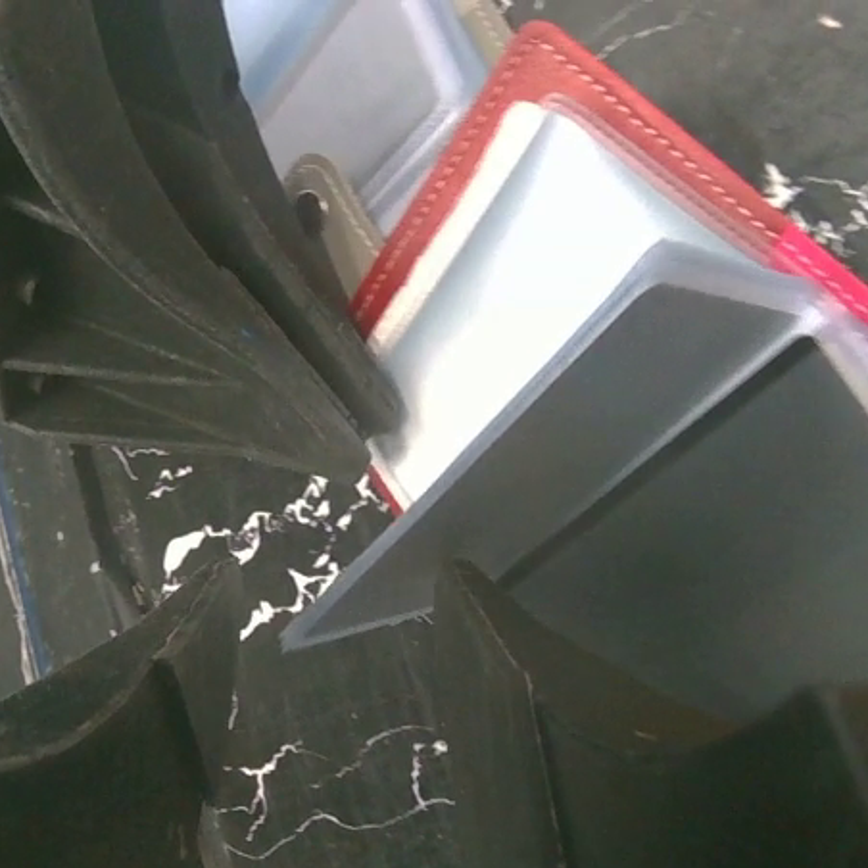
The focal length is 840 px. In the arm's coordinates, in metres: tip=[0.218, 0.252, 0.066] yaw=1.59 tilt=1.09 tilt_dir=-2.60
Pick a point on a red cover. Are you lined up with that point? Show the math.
Red cover: pixel (552, 75)
Going straight down, the gripper lands at: (502, 553)
Error right in the picture ≈ 0.031 m
Error up in the picture ≈ 0.087 m
Picture right, in the arm's axes = (cos(yaw), sin(yaw)) = (cos(1.59), sin(1.59)) = (-0.019, 1.000)
Picture up, in the arm's axes = (-sin(yaw), cos(yaw)) = (-1.000, -0.019)
Move = error right × picture right + error up × picture up = 0.031 × (-0.019, 1.000) + 0.087 × (-1.000, -0.019) = (-0.088, 0.029) m
Target = tip + move = (0.218, 0.252) + (-0.088, 0.029) = (0.130, 0.281) m
Distance to move = √((-0.088)² + 0.029²) = 0.093 m
Lined up (within 0.02 m)? 0.093 ≥ 0.02, so no
